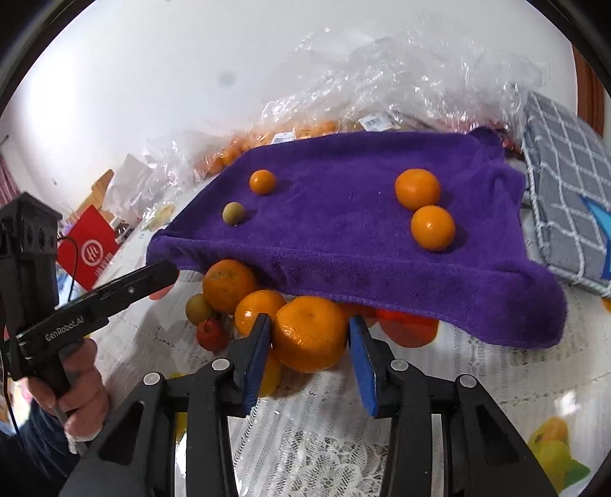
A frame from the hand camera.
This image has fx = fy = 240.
From the viewpoint of this photo, pixel (260, 358) is 8.9 centimeters away.
Pixel (294, 56) sits 32.0 centimeters from the camera.
Comparing pixel (272, 335) with pixel (427, 76), the object at greater depth is pixel (427, 76).
